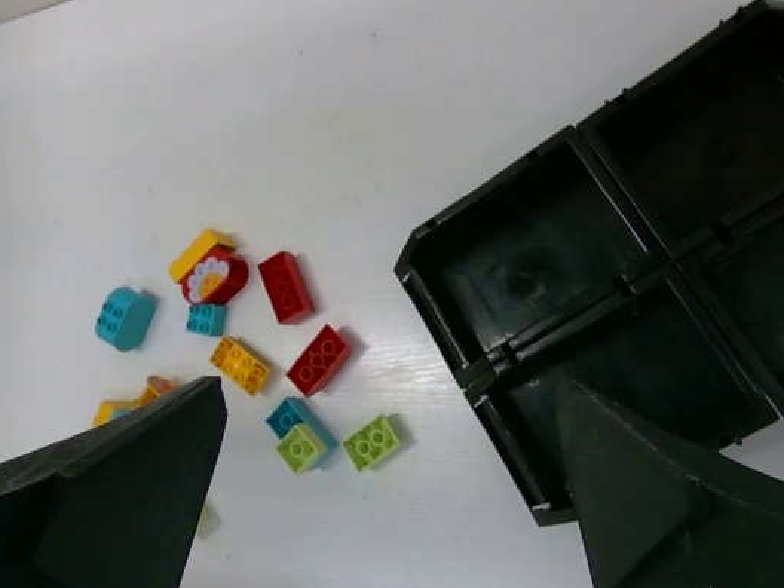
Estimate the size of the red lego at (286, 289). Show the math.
Real size ≈ 6.9 cm
Opposite edges: (274, 256), (299, 321)
Size in the image = √((299 - 274)² + (321 - 256)²) = 70 px
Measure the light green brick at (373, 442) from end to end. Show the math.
Real size ≈ 4.5 cm
Opposite edges: (351, 458), (393, 429)
Size in the image = √((393 - 351)² + (458 - 429)²) = 51 px
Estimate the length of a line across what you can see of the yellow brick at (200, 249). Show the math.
Real size ≈ 6.8 cm
Opposite edges: (170, 269), (225, 235)
Size in the image = √((225 - 170)² + (269 - 235)²) = 65 px
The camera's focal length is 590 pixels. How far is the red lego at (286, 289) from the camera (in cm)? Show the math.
Distance = focal length × real size / size in the image = 590 × 6.9 / 70 = 58.2 cm
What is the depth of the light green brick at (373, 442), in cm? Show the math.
Distance = focal length × real size / size in the image = 590 × 4.5 / 51 = 52.1 cm
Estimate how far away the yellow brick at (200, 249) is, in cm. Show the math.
Distance = focal length × real size / size in the image = 590 × 6.8 / 65 = 61.7 cm
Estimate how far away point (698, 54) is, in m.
0.395
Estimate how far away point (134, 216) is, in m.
0.649
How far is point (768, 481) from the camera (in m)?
0.084
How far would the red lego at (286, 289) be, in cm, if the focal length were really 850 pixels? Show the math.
Distance = focal length × real size / size in the image = 850 × 6.9 / 70 = 83.8 cm
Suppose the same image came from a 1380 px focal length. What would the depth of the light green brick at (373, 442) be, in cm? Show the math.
Distance = focal length × real size / size in the image = 1380 × 4.5 / 51 = 121.8 cm
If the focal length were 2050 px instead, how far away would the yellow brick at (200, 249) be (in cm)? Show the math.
Distance = focal length × real size / size in the image = 2050 × 6.8 / 65 = 214.5 cm
